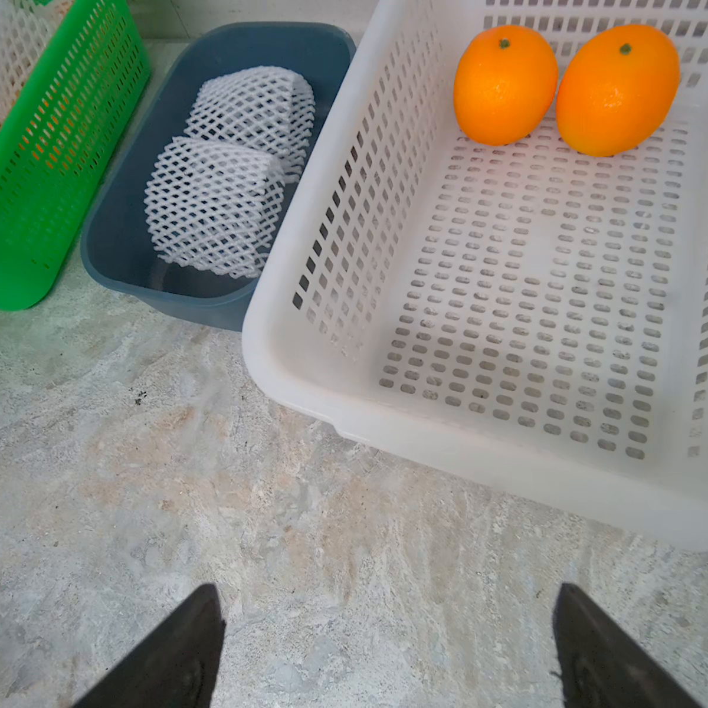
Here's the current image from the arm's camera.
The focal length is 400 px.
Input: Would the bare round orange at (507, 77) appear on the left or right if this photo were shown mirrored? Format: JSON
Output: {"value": "left"}
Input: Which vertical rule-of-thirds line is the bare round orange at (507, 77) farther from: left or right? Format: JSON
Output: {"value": "left"}
